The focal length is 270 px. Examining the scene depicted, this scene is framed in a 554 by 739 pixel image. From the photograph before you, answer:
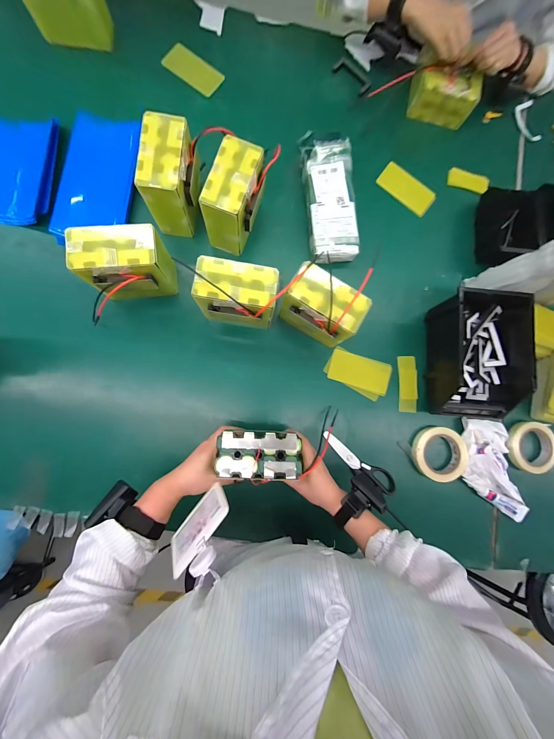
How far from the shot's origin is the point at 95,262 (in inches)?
17.78

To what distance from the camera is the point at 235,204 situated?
0.48m

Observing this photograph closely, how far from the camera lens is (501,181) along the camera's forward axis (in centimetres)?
71.5

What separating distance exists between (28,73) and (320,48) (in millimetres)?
840

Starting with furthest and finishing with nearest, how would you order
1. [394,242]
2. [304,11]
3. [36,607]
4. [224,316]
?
[304,11], [394,242], [224,316], [36,607]

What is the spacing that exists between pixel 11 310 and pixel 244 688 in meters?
0.73

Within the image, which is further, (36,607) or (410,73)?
(410,73)

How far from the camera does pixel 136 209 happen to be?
621mm

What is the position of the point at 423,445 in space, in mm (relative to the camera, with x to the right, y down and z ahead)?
(318, 165, 593)

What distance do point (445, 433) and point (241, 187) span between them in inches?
25.56

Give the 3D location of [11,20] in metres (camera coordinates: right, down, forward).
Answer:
(-0.707, -0.929, 0.730)

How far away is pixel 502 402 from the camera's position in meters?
0.59

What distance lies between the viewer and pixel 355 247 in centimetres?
59.7

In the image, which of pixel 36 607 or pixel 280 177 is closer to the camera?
pixel 36 607

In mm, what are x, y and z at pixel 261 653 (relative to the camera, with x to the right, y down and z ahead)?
(-11, 215, 207)

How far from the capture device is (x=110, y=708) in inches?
7.03

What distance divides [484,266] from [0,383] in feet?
3.59

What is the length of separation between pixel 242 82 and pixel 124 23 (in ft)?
0.97

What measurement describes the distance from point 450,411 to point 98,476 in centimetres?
74.5

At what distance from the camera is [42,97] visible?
83.4cm

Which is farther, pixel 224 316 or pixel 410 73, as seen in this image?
pixel 410 73

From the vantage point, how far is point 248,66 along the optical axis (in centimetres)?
67.1

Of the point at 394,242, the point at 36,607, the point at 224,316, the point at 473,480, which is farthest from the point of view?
the point at 394,242
